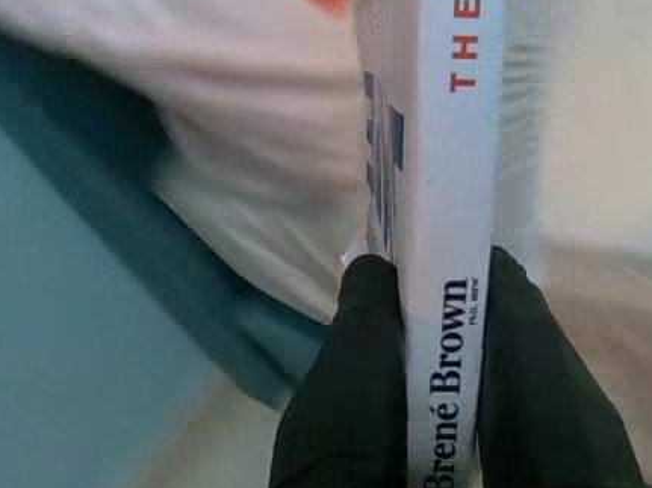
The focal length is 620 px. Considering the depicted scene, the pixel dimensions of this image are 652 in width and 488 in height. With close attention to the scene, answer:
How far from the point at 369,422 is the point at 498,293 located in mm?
22

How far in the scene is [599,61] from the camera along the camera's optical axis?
14.62 inches

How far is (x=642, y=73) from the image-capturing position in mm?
348

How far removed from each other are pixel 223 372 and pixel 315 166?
515 millimetres

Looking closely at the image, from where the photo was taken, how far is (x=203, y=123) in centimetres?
36.4

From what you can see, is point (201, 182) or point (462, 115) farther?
point (201, 182)

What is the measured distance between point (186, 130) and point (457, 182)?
34.1 cm

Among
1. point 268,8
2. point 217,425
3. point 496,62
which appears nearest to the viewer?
point 496,62

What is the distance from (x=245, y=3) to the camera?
33.1cm

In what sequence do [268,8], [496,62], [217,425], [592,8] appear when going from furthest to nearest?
1. [217,425]
2. [592,8]
3. [268,8]
4. [496,62]

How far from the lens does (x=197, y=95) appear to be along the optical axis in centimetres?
34.7

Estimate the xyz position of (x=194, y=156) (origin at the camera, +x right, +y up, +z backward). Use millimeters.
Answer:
(-89, 60, -424)

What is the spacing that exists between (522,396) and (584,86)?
0.348 m

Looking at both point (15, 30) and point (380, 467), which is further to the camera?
point (15, 30)

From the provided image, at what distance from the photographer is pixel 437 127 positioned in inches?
2.55

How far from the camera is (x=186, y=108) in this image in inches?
14.05

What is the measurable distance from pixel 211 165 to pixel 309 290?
0.375ft

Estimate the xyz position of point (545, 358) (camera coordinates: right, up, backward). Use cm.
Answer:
(2.4, -1.3, -6.7)

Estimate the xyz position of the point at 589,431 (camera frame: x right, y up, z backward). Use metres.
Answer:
(0.027, -0.019, -0.062)

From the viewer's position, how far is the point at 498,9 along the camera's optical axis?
0.061 m

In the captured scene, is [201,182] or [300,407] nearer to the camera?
[300,407]

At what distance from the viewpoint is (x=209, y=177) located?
438 millimetres
